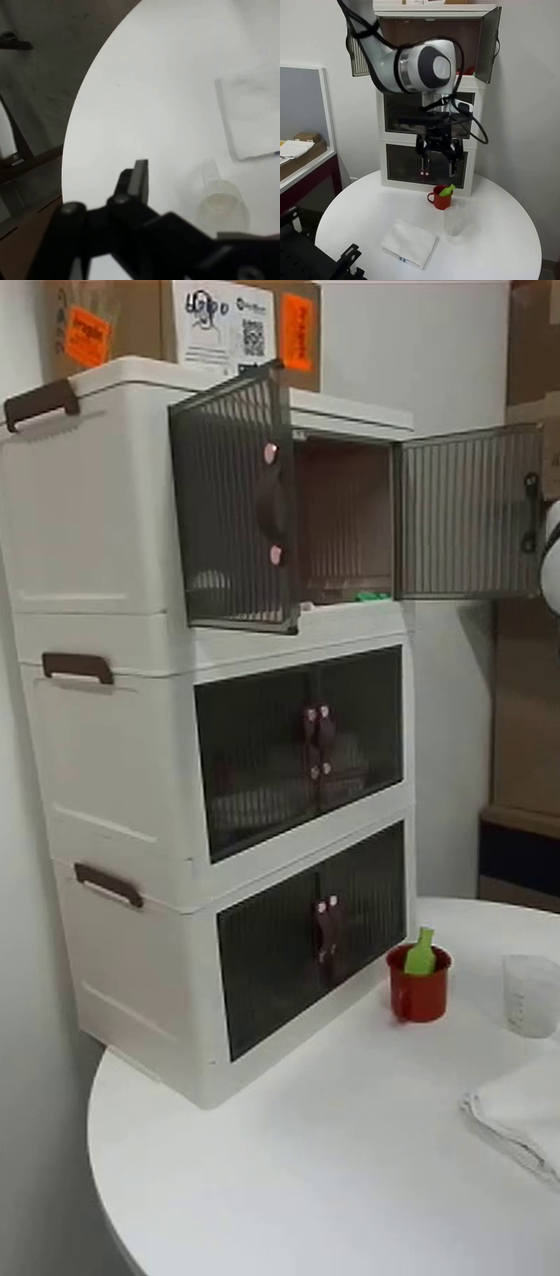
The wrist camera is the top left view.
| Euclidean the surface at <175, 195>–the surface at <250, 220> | 0.14 meters |
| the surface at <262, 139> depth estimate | 0.45 meters |
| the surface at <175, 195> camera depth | 0.53 meters |
